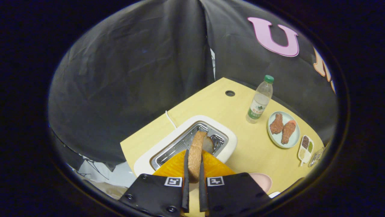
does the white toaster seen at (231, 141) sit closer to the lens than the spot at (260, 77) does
yes
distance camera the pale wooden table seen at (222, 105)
approx. 0.461 metres
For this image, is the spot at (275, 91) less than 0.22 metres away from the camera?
no
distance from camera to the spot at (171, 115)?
approx. 0.457 metres
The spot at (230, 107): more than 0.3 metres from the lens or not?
yes
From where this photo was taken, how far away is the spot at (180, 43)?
approx. 0.452 metres
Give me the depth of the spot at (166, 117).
approx. 0.450 metres
